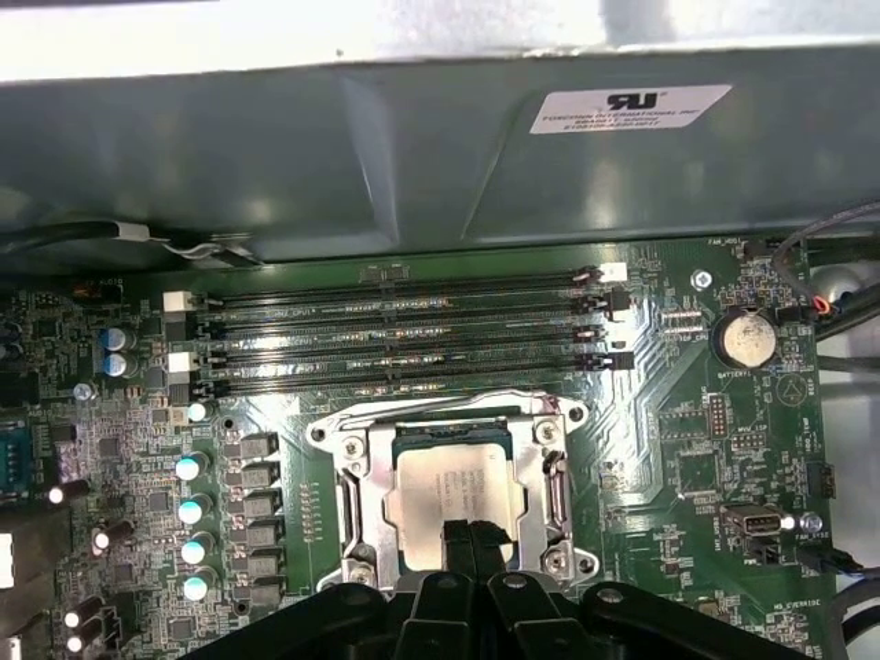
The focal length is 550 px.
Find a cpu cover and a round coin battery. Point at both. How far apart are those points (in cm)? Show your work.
Cpu cover: at (530, 431), depth ≈ 19.5 cm
Round coin battery: at (747, 336), depth ≈ 19.9 cm
Gap in the image plane ≈ 8.8 cm
Depth gap = 19.9 - 19.5 = 0.4 cm
Total distance = sqrt(gap in the image plane^2 + depth gap^2) = sqrt(8.8^2 + 0.4^2) = 8.8 cm
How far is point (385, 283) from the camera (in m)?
0.199
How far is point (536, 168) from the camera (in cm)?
12.2
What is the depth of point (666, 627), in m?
0.097
